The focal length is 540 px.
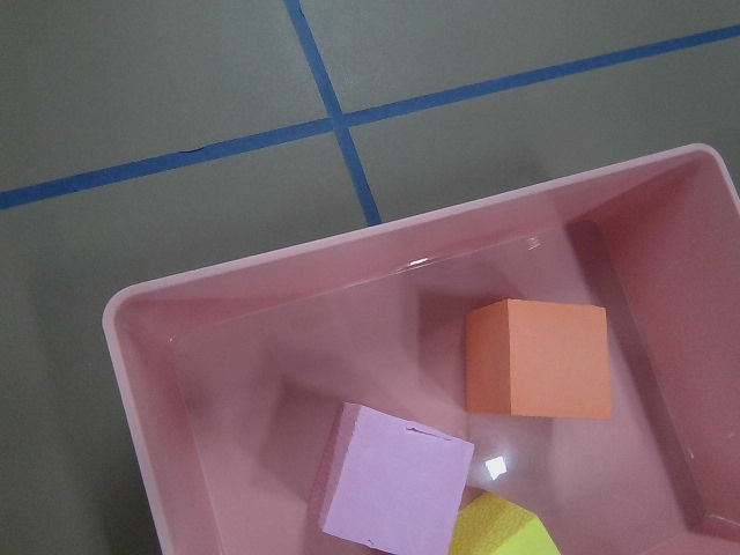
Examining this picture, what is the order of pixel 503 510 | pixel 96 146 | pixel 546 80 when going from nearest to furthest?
pixel 503 510, pixel 96 146, pixel 546 80

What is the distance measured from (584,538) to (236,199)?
0.306m

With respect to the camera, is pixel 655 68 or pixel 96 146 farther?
pixel 655 68

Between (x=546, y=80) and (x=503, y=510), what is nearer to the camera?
(x=503, y=510)

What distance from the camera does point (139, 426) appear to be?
0.208 m

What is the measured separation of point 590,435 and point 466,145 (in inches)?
8.41

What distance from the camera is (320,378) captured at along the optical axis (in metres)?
0.324

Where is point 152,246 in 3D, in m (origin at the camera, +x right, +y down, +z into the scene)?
(-0.130, -0.020, 0.320)

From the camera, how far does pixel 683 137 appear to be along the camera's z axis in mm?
423

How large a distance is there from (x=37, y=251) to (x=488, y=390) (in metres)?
0.270

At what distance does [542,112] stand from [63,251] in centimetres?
33.6

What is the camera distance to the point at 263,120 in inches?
13.78

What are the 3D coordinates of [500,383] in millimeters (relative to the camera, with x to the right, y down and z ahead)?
(72, 57, 296)

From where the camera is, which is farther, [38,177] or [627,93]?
[627,93]

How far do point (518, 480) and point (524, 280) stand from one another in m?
0.129

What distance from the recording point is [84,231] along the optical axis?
0.314 m

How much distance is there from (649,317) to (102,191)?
36.3cm

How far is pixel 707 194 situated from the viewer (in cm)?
30.7

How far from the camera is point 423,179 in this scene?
1.204 feet

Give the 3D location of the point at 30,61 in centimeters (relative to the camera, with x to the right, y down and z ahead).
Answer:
(-20.7, -13.3, 32.5)

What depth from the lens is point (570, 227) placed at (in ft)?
1.253

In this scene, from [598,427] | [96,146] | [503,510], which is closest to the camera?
[503,510]

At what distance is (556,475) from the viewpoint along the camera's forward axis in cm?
34.3
